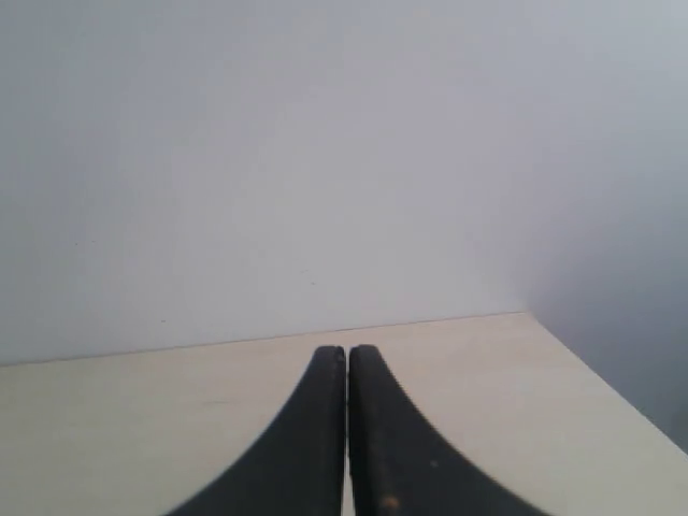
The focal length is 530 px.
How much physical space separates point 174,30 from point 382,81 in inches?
8.89

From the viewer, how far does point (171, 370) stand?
2.141ft

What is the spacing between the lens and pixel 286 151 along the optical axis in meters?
0.614

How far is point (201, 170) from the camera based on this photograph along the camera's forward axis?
61.0cm

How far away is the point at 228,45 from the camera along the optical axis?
1.847 feet

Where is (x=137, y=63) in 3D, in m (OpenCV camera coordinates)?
(-0.215, -0.180, 0.560)

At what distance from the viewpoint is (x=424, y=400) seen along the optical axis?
1.925 ft

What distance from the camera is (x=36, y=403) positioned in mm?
597

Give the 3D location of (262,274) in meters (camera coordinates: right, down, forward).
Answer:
(-0.101, 0.050, 0.672)

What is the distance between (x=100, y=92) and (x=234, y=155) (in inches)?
5.95

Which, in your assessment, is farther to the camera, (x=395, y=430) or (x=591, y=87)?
(x=591, y=87)

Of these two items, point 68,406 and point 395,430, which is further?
point 68,406

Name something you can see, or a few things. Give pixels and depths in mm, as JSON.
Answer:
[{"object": "pale wall", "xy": [323, 161], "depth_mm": 625}]

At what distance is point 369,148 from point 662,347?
0.576 meters

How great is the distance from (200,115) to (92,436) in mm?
355

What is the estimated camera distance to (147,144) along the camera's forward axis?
0.591 meters

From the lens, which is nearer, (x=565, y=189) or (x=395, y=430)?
(x=395, y=430)

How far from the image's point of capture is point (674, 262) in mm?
766
